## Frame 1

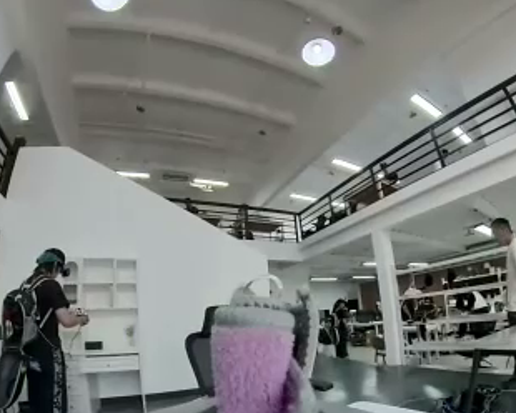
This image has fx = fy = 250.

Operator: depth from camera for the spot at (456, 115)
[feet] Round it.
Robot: 11
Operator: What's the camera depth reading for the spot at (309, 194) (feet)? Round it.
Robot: 31
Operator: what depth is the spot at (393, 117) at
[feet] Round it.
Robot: 20
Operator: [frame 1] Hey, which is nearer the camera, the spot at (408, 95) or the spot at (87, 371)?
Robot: spot at (87, 371)
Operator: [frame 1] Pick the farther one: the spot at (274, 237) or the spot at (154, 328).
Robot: spot at (274, 237)
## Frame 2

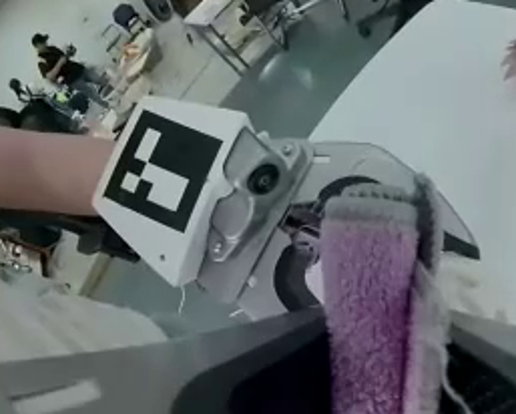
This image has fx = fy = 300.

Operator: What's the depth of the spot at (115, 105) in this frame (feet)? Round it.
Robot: 13
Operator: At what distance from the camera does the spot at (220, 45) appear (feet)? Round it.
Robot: 8
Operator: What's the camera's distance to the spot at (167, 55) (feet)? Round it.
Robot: 12
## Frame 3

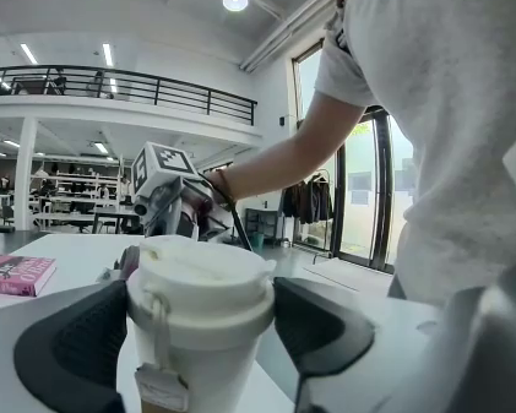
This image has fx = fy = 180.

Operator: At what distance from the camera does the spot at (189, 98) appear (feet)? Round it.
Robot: 12
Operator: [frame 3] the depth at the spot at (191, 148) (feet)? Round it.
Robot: 18
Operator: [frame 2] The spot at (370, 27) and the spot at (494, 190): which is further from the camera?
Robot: spot at (370, 27)
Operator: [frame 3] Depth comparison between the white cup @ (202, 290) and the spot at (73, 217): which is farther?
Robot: spot at (73, 217)
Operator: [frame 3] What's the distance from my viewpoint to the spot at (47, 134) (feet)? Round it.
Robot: 8
